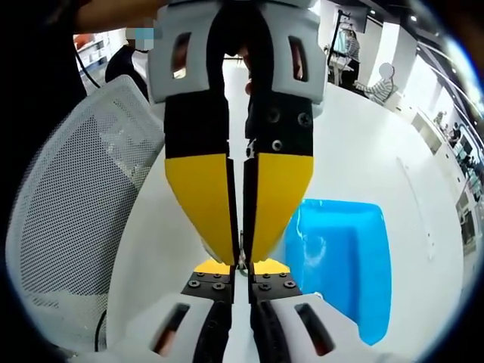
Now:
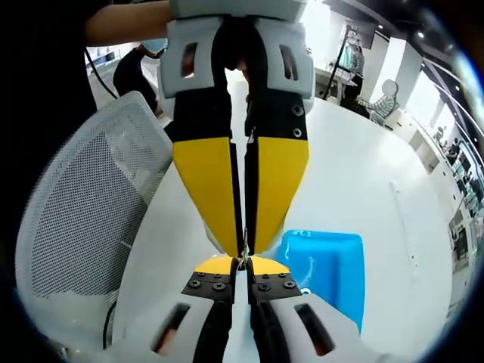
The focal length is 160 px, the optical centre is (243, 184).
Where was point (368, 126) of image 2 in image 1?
[371, 107]
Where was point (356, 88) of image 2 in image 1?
[353, 73]
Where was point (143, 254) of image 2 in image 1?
[134, 243]
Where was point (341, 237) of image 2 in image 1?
[359, 207]
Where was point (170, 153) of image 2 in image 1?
[163, 136]
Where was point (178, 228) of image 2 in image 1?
[171, 211]
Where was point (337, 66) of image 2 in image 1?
[332, 51]
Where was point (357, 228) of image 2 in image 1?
[371, 202]
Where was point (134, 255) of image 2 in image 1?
[125, 245]
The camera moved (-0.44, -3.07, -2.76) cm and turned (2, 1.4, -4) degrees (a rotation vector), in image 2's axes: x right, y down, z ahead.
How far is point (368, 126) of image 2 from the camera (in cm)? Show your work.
Same point in image 1: (371, 107)
Lens distortion: too large to triangulate
Depth ≈ 52.6 cm
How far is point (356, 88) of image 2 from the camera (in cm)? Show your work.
Same point in image 1: (353, 73)
Lens distortion: too large to triangulate
Depth ≈ 152.4 cm
